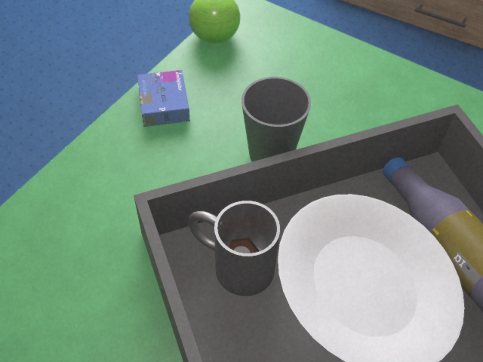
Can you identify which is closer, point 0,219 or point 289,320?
point 289,320

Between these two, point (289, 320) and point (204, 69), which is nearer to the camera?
point (289, 320)

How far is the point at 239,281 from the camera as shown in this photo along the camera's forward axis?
63.1 centimetres

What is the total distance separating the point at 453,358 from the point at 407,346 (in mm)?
84

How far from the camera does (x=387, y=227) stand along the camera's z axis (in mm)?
644

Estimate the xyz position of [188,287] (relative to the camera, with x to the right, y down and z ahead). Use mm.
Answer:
(-58, 115, 661)

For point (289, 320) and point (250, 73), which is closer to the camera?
point (289, 320)

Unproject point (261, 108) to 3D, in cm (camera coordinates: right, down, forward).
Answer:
(2.5, -9.0, 75.3)

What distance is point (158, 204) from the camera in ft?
2.143

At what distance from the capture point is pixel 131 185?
0.746m

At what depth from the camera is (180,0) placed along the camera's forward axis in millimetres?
1996

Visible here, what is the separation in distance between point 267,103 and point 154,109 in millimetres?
149

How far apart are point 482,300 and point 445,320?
43mm

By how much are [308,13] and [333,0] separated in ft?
0.372

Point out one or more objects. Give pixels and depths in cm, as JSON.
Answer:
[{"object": "plate", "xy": [370, 281], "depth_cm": 60.7}, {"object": "bottle", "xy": [444, 224], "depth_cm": 64.4}]

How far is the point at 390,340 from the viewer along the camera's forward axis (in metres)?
0.571

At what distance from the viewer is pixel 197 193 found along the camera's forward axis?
66.4cm

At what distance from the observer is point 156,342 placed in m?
0.626
